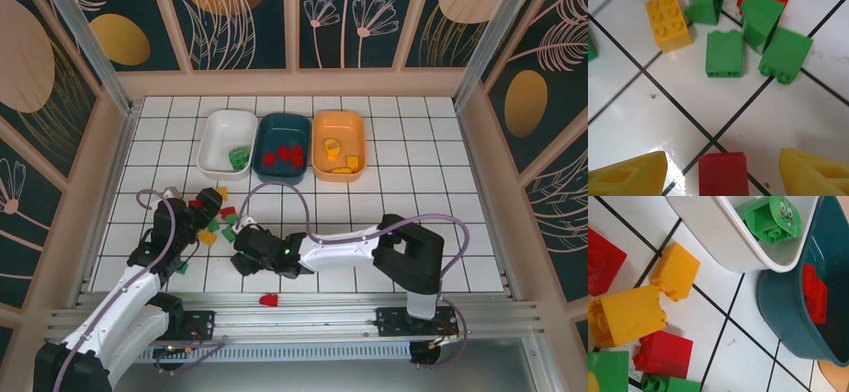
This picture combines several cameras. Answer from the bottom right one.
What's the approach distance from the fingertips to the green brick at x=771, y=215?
187 mm

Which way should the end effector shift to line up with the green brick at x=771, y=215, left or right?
right

